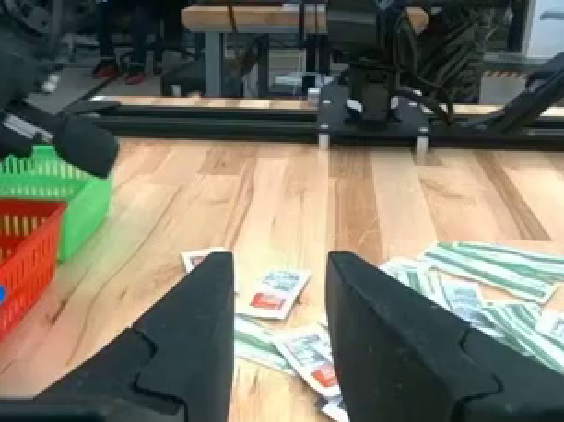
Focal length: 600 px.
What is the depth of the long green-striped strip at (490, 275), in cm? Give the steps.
Actual size ≈ 8.7 cm
Edge pixels: (425, 252), (550, 296)
Apparent size = √((550 - 425)² + (296 - 252)²) = 133 px
Distance from the camera = focal length × actual size / apparent size = 600 × 8.7 / 133 = 39.2 cm
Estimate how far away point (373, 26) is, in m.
0.618
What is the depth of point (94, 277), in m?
0.430
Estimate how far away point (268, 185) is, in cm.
58.1
